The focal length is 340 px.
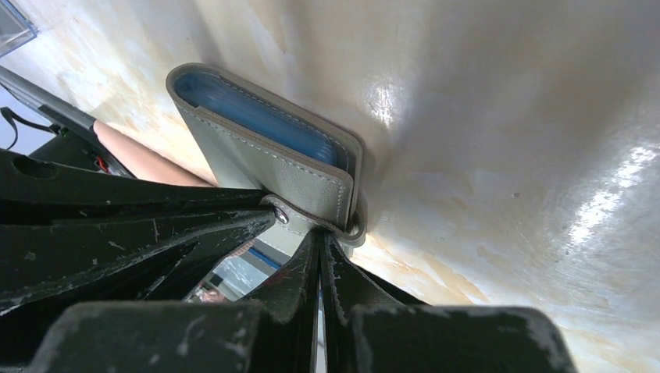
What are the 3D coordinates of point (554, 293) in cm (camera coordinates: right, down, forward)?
(6.9, 3.3, 10.2)

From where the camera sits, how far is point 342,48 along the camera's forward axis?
0.08 metres

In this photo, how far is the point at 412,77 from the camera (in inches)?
2.94

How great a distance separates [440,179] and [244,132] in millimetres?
63

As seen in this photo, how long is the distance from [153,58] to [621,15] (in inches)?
6.26

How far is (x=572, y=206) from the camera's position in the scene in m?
0.07

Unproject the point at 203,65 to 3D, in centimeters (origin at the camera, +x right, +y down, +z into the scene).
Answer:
(-4.5, -4.3, 12.1)

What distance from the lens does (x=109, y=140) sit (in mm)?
322

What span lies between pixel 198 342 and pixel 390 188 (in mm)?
90

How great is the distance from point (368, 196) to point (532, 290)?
62 mm

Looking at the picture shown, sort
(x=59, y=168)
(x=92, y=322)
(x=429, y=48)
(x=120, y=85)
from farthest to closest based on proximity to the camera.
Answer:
1. (x=120, y=85)
2. (x=59, y=168)
3. (x=429, y=48)
4. (x=92, y=322)

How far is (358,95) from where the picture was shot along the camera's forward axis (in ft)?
0.29

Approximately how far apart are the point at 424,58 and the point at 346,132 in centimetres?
3.9

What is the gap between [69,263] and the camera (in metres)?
0.08

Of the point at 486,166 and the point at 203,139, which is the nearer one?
the point at 486,166

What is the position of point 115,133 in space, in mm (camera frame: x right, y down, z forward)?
(-202, -50, 316)

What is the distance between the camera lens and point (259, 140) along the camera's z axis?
110 millimetres

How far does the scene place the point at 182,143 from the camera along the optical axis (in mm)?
217

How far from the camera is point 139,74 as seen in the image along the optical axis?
0.17 metres

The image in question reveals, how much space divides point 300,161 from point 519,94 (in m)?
0.06

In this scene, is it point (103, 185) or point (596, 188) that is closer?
point (596, 188)

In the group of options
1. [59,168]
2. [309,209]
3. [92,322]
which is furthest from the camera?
[309,209]

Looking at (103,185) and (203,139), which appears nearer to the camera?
(103,185)
